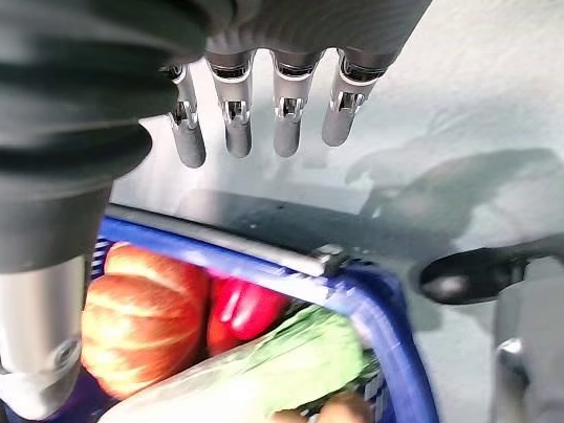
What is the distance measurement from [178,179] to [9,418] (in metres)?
0.530

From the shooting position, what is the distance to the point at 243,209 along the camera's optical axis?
0.717m

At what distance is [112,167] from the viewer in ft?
0.206

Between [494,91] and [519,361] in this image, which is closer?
[519,361]

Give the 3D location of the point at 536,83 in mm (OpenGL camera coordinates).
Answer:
(377, 189, -536)

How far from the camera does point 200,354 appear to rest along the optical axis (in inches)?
18.23

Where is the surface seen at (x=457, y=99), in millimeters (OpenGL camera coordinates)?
(280, 177, -569)

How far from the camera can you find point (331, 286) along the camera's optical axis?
0.245 m

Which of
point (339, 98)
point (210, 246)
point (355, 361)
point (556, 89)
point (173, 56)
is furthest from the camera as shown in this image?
point (556, 89)

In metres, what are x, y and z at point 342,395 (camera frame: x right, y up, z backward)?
(0.076, -0.232, -0.409)

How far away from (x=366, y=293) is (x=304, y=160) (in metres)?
0.447

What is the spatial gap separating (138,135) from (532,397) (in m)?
0.240

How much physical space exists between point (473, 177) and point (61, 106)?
2.001ft

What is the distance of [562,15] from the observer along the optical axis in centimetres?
52.8

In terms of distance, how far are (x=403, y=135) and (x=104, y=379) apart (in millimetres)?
583

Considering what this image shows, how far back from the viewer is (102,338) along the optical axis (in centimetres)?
39.1

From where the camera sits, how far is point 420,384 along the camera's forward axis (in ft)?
0.767

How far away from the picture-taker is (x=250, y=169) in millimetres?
710

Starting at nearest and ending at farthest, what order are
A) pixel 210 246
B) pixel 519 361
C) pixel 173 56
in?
pixel 173 56 → pixel 519 361 → pixel 210 246

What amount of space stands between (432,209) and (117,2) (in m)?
0.596

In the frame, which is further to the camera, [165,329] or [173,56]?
[165,329]

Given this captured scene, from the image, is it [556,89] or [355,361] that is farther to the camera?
[556,89]

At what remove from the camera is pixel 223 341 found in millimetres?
436
